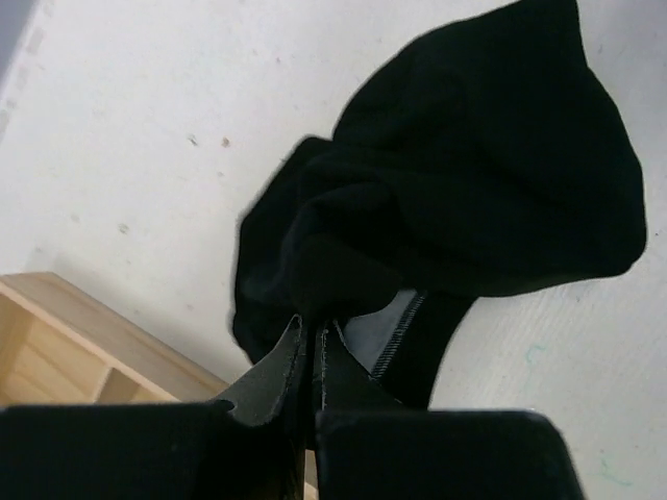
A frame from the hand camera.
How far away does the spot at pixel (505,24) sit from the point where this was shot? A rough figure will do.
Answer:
0.26 m
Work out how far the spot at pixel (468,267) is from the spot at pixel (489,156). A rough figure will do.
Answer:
0.07 m
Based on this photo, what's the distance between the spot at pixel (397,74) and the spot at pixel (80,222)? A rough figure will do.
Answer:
0.27 m
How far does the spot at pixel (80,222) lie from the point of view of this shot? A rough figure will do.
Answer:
0.33 m
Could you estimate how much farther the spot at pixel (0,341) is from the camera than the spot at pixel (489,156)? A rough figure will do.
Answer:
0.06 m
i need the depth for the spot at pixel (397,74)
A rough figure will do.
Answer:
0.28 m
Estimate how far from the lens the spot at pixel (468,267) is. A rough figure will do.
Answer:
0.24 m
